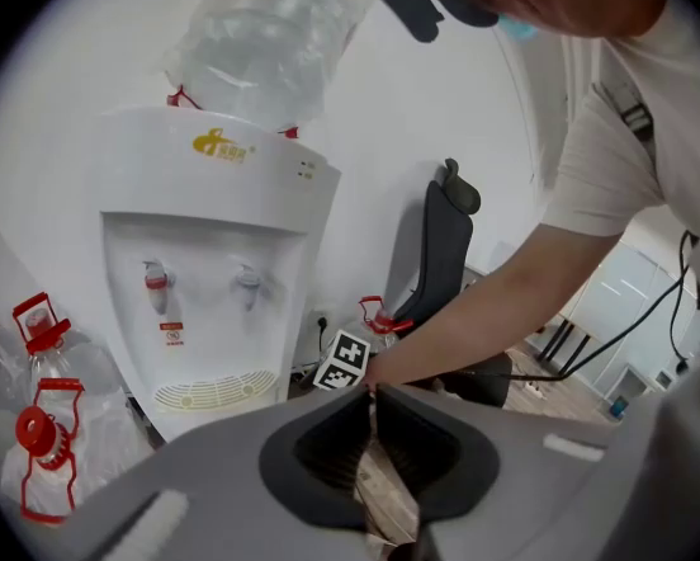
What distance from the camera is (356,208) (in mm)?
618

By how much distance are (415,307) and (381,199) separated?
414 millimetres

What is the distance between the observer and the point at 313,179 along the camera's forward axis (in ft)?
0.73

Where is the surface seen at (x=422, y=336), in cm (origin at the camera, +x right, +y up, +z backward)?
(11.8, -9.1, -28.8)

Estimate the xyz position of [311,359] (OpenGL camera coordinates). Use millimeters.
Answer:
(-177, -352, -810)

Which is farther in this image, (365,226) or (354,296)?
(354,296)

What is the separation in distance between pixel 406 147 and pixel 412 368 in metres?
0.71

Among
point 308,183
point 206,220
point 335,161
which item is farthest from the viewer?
point 335,161

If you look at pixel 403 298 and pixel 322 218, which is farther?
pixel 403 298

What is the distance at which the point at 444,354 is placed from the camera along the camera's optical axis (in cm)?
26.4

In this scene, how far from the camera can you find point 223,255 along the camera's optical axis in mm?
218

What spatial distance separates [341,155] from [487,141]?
3.255 feet

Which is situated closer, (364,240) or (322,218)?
(322,218)

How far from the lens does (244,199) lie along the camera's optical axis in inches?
7.48

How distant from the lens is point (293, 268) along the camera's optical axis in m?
0.28

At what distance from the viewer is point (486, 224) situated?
45.94 inches

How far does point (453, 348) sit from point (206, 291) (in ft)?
1.19

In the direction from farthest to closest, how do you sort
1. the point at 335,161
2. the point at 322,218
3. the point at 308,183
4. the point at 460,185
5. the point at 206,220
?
the point at 460,185 > the point at 335,161 > the point at 322,218 > the point at 308,183 > the point at 206,220

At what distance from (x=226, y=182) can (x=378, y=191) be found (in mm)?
552

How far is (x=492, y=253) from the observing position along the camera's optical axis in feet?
3.94

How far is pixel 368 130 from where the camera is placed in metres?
0.50

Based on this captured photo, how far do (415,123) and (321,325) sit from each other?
84.4 cm

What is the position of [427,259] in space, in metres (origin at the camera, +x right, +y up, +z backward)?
(0.287, 0.080, -0.672)
